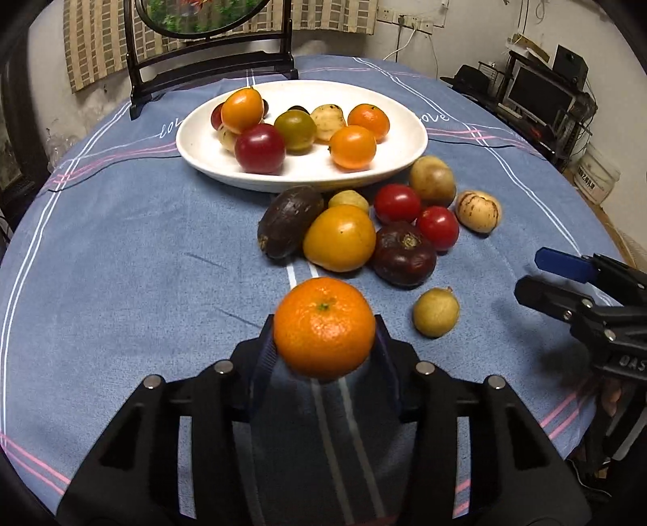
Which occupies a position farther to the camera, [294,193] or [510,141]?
[510,141]

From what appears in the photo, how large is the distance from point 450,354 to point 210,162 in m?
0.24

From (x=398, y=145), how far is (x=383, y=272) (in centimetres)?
16.0

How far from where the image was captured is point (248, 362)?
8.1 cm

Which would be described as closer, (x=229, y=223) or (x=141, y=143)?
(x=229, y=223)

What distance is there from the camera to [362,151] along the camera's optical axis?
0.18m

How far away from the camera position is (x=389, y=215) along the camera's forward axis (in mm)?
161

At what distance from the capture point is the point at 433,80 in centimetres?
48.4

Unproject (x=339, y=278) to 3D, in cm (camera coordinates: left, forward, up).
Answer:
(-1.0, 14.5, -1.3)

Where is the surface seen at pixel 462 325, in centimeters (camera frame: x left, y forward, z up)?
(-8.4, 12.9, -4.2)

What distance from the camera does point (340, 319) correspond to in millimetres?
93

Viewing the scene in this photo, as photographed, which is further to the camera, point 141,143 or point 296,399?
point 141,143

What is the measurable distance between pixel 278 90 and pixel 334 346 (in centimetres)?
33.7

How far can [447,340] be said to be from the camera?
4.88 inches

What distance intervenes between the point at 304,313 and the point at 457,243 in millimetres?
135

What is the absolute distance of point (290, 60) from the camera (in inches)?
15.74

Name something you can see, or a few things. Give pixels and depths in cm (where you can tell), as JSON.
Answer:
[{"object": "monitor shelf", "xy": [542, 96]}, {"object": "small yellowish fruit", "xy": [436, 312], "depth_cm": 11.3}, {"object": "white oval plate", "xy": [201, 149], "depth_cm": 20.8}, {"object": "mandarin", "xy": [324, 328], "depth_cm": 9.1}, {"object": "dark passion fruit", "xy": [404, 254], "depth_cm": 13.3}]

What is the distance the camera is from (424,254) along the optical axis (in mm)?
135
